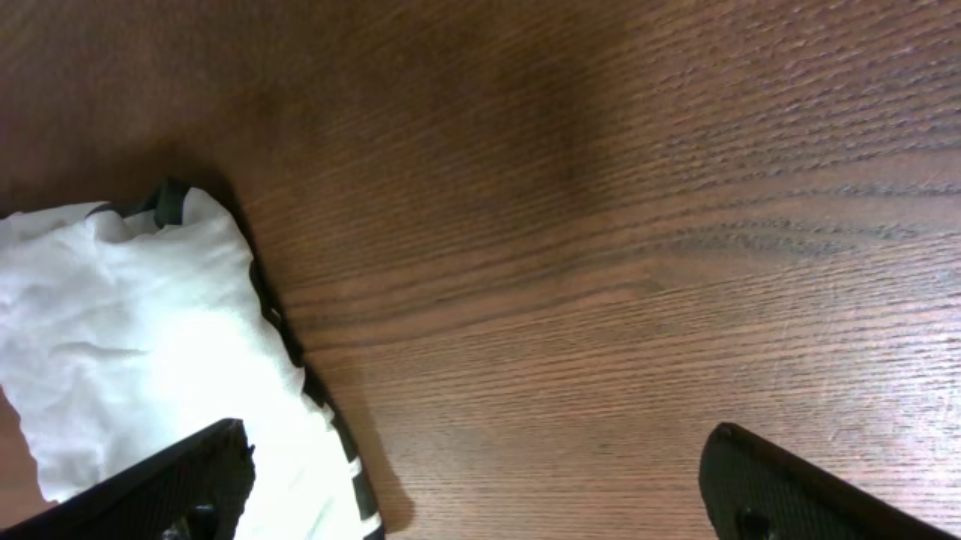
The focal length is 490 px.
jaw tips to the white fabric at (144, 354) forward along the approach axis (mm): 95
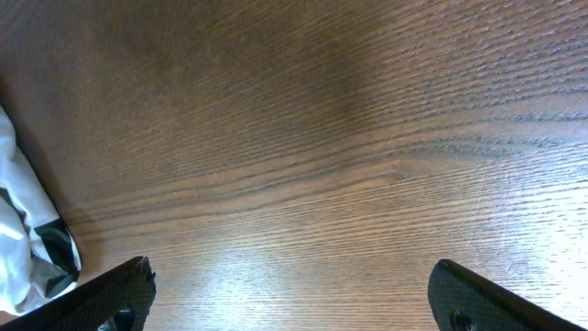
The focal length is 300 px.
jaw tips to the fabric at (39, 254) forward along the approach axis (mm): 136
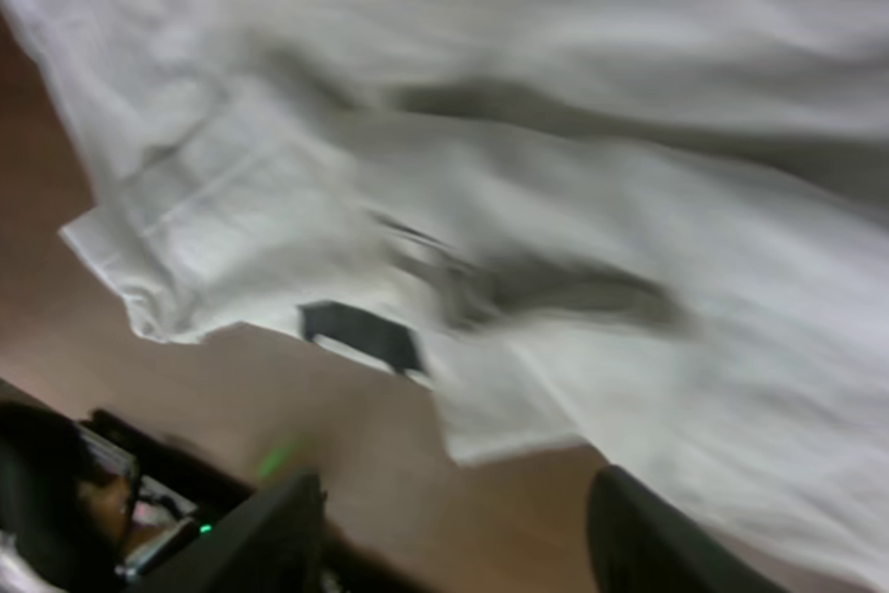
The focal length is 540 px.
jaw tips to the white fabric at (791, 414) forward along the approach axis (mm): 53
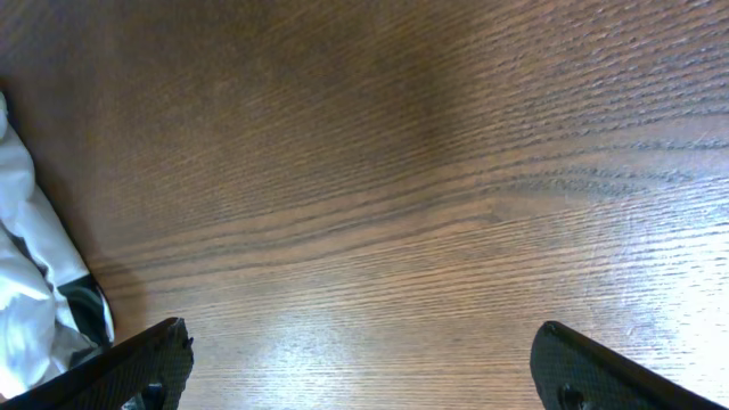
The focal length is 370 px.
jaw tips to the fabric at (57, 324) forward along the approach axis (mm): 129
